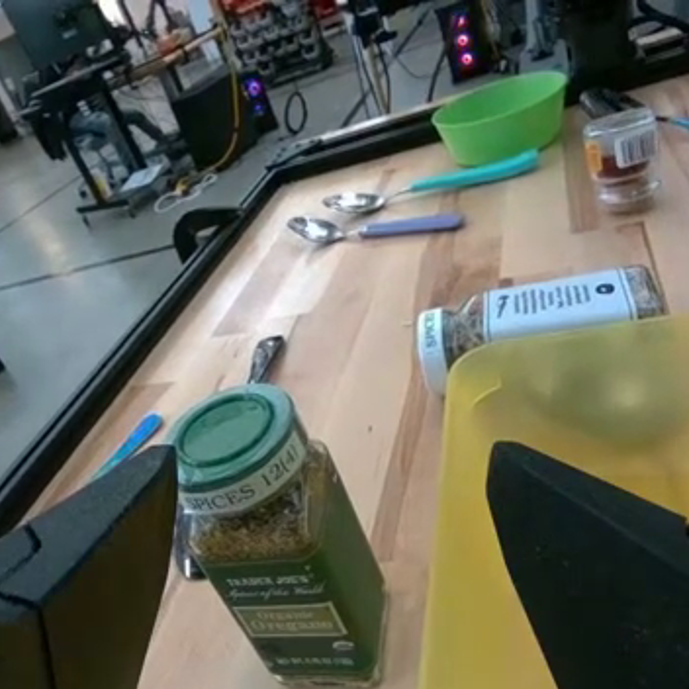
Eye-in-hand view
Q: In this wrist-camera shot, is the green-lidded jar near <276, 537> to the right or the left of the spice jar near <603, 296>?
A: left
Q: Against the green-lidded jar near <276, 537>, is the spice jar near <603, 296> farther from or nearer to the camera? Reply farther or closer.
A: farther
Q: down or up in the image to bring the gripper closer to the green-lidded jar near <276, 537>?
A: down
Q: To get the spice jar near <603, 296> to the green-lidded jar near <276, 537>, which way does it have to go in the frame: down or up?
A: down
